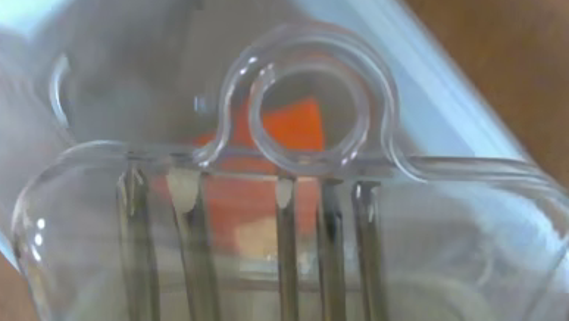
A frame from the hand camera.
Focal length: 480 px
The distance between the lens and the point at (x=328, y=96) is 28 centimetres.
The distance from the camera to the point at (x=416, y=153) is 28 centimetres.
The estimated distance from the point at (x=230, y=111) to the point at (x=213, y=102) is 1 centimetre.
The point at (x=328, y=96) and the point at (x=566, y=99) are 14 centimetres apart.
